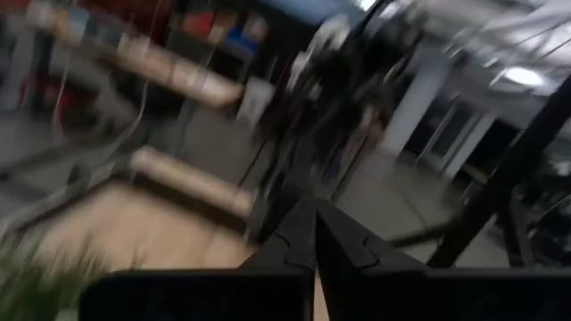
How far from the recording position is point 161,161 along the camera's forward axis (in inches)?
30.77

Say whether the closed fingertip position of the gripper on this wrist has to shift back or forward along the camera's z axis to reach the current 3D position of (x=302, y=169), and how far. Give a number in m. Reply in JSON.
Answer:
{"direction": "forward", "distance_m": 0.424}

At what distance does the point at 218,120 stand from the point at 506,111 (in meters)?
4.27

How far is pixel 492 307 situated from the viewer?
0.119 ft

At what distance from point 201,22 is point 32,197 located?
2.69 meters

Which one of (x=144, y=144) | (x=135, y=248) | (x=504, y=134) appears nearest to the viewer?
(x=135, y=248)

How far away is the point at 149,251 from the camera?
497mm

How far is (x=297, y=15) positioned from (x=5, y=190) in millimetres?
3401

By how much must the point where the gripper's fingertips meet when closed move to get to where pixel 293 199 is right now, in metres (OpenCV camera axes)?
(0.000, 0.051, 0.445)

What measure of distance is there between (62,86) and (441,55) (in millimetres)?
4731

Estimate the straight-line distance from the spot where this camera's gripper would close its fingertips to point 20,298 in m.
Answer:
0.19

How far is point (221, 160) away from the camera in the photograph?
10.160 feet

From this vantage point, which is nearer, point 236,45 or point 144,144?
point 144,144

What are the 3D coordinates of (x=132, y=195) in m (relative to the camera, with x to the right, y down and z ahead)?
(-0.330, 0.070, 0.610)

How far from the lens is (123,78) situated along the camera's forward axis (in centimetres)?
256.0

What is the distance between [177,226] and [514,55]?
15.601 feet

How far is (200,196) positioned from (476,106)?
484.4 cm

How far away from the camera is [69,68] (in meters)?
2.56

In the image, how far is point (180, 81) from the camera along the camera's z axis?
2033mm

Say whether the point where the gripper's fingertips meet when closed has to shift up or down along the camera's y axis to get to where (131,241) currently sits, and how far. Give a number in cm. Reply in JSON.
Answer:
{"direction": "down", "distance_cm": 11.8}

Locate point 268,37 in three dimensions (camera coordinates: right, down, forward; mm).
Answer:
(-252, -1608, 3704)

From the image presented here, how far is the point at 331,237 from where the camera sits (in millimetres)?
76

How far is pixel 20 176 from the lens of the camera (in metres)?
1.77

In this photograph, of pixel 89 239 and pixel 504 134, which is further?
pixel 504 134

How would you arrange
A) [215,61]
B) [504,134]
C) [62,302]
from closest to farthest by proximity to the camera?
1. [62,302]
2. [215,61]
3. [504,134]

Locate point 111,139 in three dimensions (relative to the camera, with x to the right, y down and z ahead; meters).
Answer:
(-1.619, -0.214, 2.641)

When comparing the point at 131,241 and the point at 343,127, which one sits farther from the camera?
the point at 131,241
